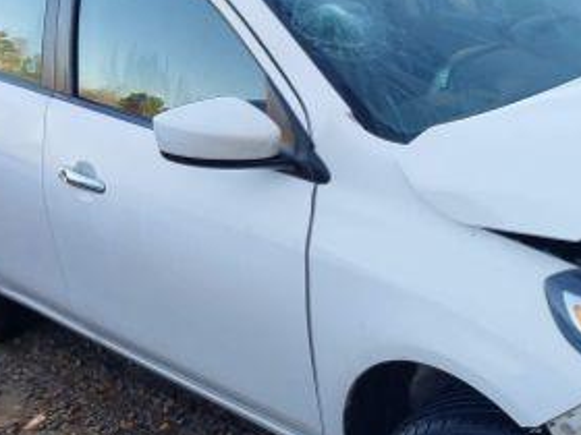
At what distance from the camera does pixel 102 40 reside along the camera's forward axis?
298 cm

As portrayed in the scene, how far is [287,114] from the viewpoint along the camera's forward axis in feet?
7.74

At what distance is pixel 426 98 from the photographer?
7.88 feet

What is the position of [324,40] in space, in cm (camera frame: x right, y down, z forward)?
(9, -45, 246)

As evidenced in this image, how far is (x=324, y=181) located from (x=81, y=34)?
45.1 inches

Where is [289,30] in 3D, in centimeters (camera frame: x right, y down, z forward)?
(0, -47, 244)

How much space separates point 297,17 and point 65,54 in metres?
0.93

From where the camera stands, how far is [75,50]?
3.06 meters

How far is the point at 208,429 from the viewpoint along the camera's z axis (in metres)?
3.26

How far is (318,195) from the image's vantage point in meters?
2.27

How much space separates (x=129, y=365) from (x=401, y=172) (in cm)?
194

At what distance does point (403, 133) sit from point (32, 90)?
4.73ft

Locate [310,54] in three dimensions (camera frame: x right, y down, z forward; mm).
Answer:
(53, -402, 2399)

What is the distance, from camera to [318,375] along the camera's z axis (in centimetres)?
234

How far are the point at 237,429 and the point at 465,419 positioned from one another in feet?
4.44

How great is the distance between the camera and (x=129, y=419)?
3.41 meters

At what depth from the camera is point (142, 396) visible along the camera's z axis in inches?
139
